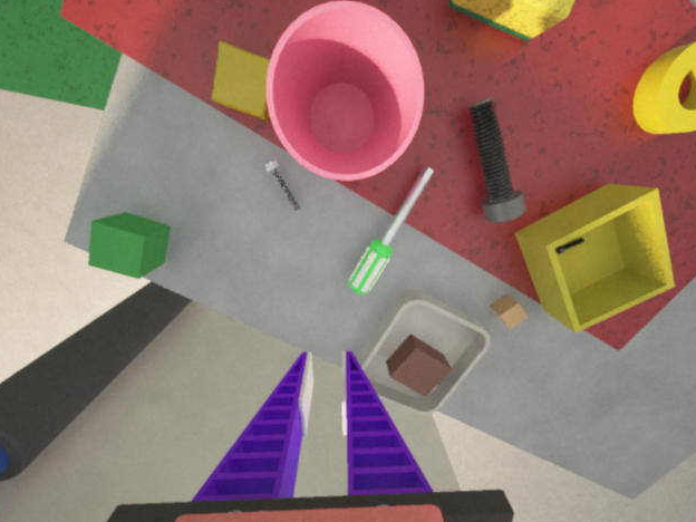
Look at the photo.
the block located at column 417, row 365 distance to camera ... 28.1 centimetres.
shallower of the tray located at column 434, row 335 and the surface at column 440, row 17 ... The surface at column 440, row 17.
the screwdriver located at column 382, row 247 depth estimate ... 24.4 centimetres.
the tray located at column 434, row 335 to the cup located at column 345, row 90 straight line ... 24.1 centimetres.
which farther the cup located at column 345, row 90 or the surface at column 532, row 303 ... The surface at column 532, row 303.
